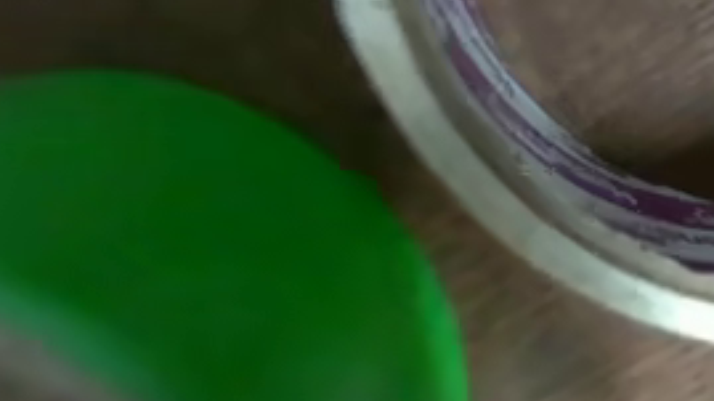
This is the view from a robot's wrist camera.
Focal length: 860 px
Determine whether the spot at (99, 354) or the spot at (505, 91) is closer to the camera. The spot at (99, 354).
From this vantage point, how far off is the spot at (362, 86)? Roughly 106 mm.
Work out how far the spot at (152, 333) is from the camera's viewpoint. Roughly 71 mm.
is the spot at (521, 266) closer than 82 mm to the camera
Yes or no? No.
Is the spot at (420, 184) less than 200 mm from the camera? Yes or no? Yes.
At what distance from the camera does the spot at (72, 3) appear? Roughly 112 mm.
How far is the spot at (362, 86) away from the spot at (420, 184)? Roughly 13 mm.
